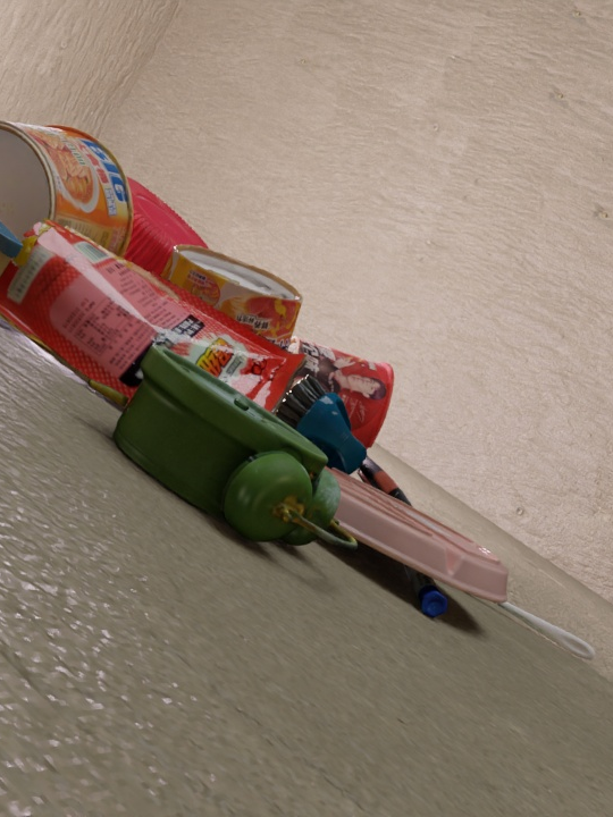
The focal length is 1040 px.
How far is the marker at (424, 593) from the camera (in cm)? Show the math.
Edges: (415, 569), (431, 618)
Real size across the view ≈ 3.6 cm
Size in the image = √((431 - 415)² + (618 - 569)²) = 52 px
Distance from the camera = focal length × real size / size in the image = 1040 × 3.6 / 52 = 72.0 cm
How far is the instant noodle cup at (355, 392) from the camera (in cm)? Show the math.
Edges: (289, 383), (388, 410)
Real size across the view ≈ 10.9 cm
Size in the image = √((388 - 289)² + (410 - 383)²) = 103 px
Distance from the camera = focal length × real size / size in the image = 1040 × 10.9 / 103 = 110.1 cm
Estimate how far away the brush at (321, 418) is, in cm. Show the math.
Edges: (286, 390), (362, 464)
Real size across the view ≈ 9.0 cm
Size in the image = √((362 - 286)² + (464 - 390)²) = 106 px
Distance from the camera = focal length × real size / size in the image = 1040 × 9.0 / 106 = 88.3 cm
